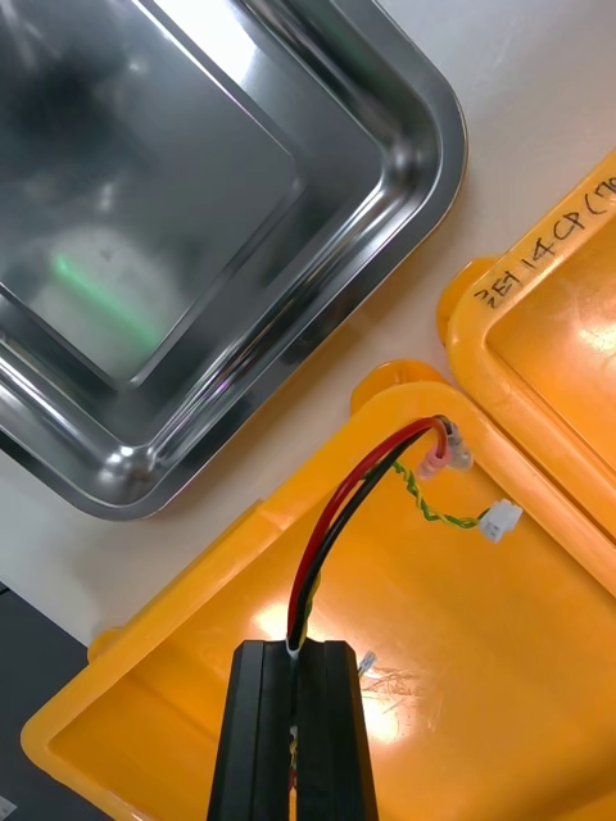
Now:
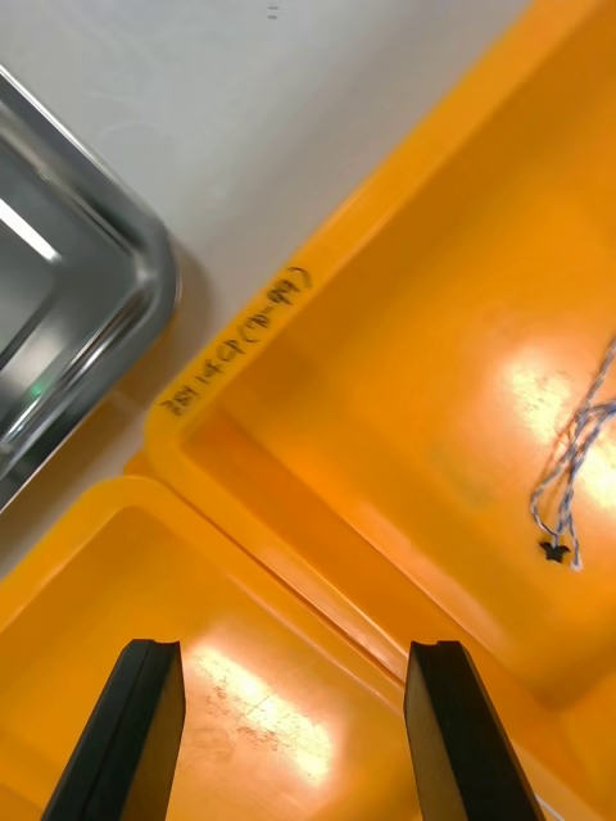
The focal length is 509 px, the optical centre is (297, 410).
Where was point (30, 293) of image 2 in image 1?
[265, 192]
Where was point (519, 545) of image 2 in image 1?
out of view
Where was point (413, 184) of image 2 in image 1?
out of view
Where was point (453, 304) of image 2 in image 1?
out of view
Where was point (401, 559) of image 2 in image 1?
out of view
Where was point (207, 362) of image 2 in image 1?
[537, 241]
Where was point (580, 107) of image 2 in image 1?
out of view
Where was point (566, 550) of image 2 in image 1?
out of view
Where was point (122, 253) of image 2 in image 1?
[374, 140]
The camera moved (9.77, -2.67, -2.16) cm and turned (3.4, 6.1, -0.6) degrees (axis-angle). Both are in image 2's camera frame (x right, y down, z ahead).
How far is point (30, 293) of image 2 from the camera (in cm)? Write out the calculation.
Match in image 1: (265, 192)
Lens distortion: small
Without the rotation = (265, 192) rotated by (-3.4, -6.1, 0.6) degrees = (214, 224)
Parallax in x = 214 - 30 = 184 px
Pixels from centre = 214 - 297 = -83 px
Depth = (focal length * move right - pixels from centre * move ahead) / parallax = (509 * 9.77 - (-83) * (-2.16)) / 184 = (4972.93 - 179.28) / 184 = 4793.65 / 184 = 26.1 cm
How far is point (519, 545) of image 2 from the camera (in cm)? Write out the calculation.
Match in image 1: out of view, so can't triangulate
Estimated depth: about 29.6 cm
